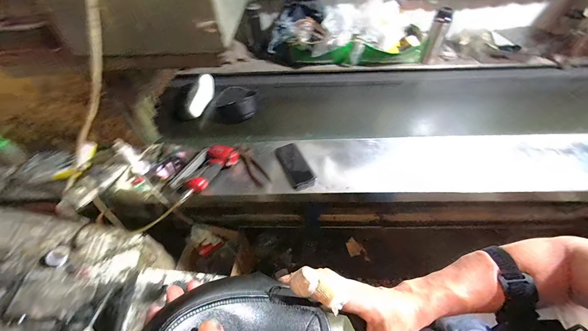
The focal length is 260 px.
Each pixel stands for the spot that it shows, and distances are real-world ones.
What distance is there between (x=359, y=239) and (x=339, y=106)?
824mm

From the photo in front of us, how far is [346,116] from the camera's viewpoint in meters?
1.262

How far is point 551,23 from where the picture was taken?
103.1 centimetres

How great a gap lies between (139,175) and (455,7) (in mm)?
1440

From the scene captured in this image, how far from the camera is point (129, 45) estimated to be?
0.659m

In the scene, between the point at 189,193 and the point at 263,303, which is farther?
the point at 189,193

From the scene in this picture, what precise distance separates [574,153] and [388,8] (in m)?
0.844

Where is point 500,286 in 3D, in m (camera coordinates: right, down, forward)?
(0.272, 0.159, 0.339)

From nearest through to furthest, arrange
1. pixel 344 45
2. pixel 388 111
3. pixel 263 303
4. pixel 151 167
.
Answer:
pixel 263 303
pixel 151 167
pixel 344 45
pixel 388 111

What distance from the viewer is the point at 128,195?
0.801m

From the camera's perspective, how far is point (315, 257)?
1.567 m

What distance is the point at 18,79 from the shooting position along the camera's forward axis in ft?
2.488

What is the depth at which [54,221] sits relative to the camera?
2.761 ft

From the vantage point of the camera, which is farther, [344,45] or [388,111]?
[388,111]

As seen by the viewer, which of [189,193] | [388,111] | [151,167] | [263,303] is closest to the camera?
[263,303]

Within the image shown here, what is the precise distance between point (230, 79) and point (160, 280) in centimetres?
96.1

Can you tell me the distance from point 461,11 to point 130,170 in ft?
4.914

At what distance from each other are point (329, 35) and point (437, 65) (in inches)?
20.56

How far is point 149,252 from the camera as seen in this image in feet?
3.144

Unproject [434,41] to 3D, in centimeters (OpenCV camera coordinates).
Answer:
(64.1, -56.5, 117.5)

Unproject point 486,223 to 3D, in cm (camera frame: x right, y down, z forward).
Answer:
(102.5, 30.7, 137.3)

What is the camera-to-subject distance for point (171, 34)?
2.323 ft

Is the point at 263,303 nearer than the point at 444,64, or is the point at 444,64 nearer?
the point at 263,303
